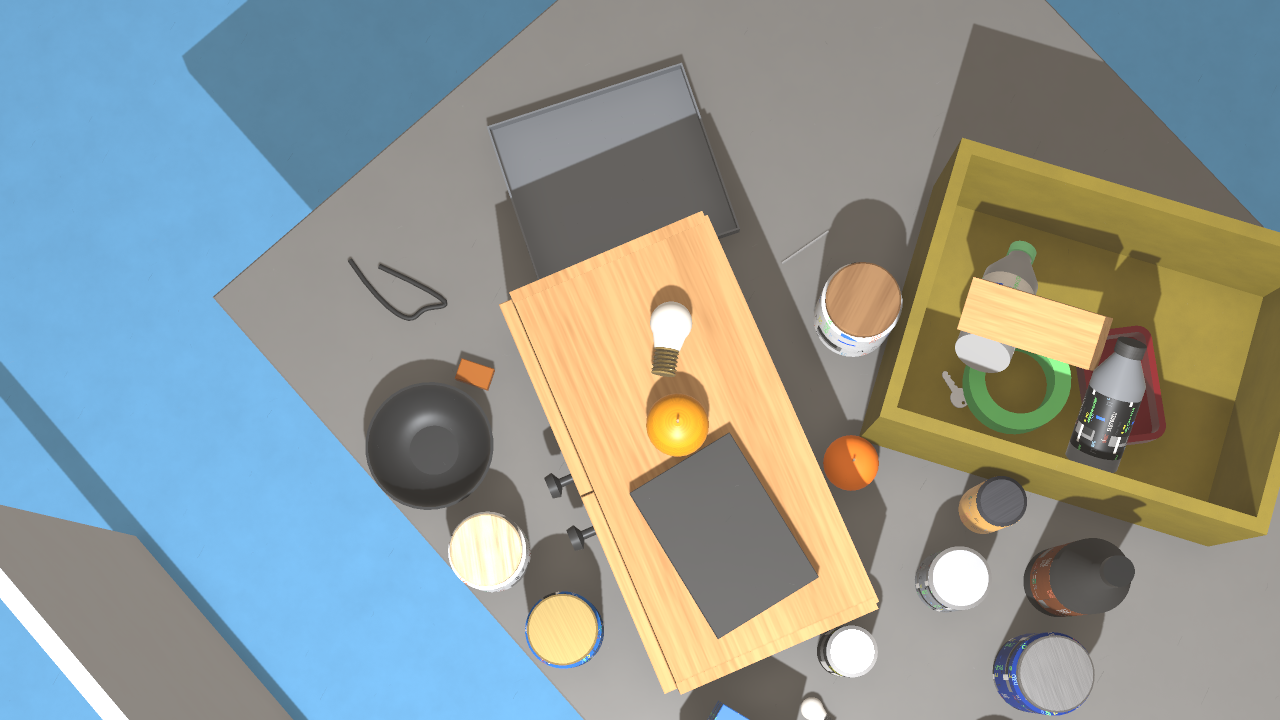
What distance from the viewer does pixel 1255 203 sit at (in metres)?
3.080

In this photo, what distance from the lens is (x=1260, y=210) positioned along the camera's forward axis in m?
3.078

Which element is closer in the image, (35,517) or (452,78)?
(35,517)

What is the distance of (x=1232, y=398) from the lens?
2281mm

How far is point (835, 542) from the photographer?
206.3cm

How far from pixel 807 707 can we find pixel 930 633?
16.0cm

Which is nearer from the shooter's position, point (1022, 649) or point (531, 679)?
point (1022, 649)

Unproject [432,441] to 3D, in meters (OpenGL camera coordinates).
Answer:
(-0.230, -0.090, -2.280)

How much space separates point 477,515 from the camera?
7.110ft

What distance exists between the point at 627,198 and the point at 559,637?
1.687 feet

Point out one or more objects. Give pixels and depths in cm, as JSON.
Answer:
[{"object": "jar", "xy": [857, 309], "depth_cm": 216.5}]

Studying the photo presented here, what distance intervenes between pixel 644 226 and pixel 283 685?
1.056 meters

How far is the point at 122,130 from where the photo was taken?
3109 mm

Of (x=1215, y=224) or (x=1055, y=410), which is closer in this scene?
(x=1215, y=224)

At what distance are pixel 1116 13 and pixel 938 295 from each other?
1.017 metres

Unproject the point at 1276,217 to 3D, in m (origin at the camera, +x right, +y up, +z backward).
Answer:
(0.951, 0.213, -3.076)

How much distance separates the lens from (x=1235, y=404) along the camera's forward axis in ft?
7.460

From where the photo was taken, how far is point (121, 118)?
10.207ft
